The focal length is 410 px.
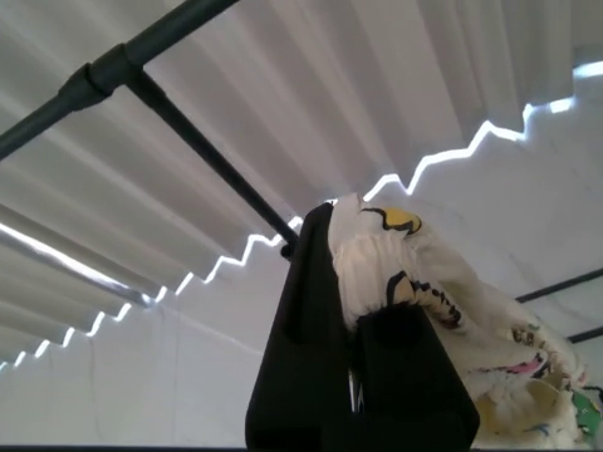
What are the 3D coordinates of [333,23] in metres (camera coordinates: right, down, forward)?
(0.079, -0.494, 0.994)

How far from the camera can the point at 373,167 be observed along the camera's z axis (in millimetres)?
1415

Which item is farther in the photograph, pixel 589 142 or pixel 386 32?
pixel 589 142

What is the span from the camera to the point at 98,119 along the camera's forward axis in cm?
109.5

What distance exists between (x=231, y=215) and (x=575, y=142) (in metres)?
1.16

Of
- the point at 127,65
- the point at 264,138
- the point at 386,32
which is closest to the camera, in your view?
the point at 127,65

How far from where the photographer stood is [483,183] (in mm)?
1361

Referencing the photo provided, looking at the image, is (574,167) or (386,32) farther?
(574,167)

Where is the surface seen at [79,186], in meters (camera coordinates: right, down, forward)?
(-0.674, -0.120, 1.244)

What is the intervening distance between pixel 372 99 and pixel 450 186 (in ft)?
1.45

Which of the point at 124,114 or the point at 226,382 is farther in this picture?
the point at 226,382

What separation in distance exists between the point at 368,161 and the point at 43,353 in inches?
71.67

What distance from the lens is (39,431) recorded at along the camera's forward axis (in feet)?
5.80

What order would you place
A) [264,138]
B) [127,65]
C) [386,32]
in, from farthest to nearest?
1. [264,138]
2. [386,32]
3. [127,65]

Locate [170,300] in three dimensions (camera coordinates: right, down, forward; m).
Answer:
(-0.567, 0.326, 1.775)

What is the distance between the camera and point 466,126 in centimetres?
134.3

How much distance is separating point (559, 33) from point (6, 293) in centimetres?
209.3

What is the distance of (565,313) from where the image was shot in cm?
107.7

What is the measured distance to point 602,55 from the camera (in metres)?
1.30

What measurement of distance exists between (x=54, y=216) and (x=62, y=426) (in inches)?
38.99

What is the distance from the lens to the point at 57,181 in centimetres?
121.2

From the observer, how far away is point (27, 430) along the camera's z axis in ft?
5.94

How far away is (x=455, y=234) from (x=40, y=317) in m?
1.73
